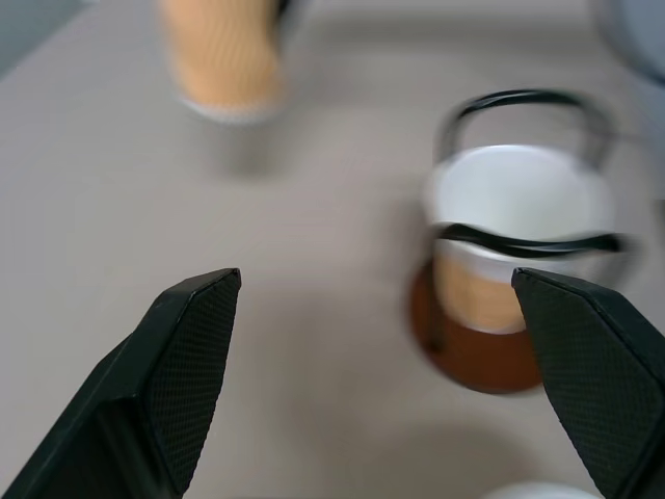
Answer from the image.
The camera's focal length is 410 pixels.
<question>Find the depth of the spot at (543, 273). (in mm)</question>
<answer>96 mm</answer>
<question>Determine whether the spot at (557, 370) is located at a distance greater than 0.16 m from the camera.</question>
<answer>No</answer>
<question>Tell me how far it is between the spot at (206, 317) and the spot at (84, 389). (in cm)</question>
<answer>2.5 cm</answer>
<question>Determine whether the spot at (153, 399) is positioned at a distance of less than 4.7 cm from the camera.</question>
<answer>No</answer>
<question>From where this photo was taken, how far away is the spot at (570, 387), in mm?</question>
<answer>79 mm</answer>
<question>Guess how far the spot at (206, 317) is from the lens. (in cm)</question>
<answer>8.1 cm</answer>
